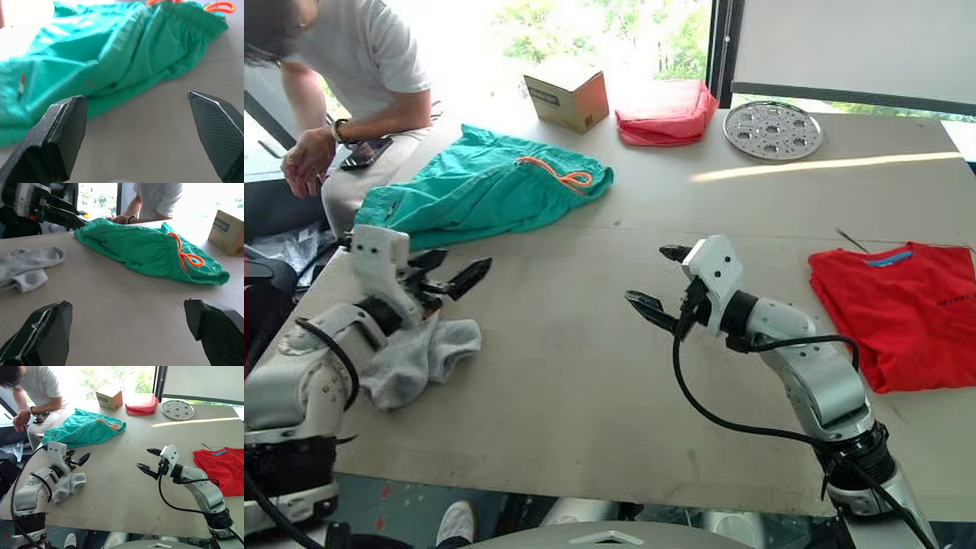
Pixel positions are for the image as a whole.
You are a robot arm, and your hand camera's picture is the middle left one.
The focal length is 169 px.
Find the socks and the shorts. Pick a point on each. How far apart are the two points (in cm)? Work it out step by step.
Socks: pixel (20, 267), depth: about 34.5 cm
Shorts: pixel (148, 252), depth: about 37.3 cm
Difference in the image plane: about 27.2 cm
Depth difference = 37.3 - 34.5 = 2.8 cm
Total distance = sqrt(difference in the image plane^2 + depth difference^2) = sqrt(27.2^2 + 2.8^2) = 27.3 cm
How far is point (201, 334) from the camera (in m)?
0.085
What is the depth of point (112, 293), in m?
0.295
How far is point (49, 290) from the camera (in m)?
0.297
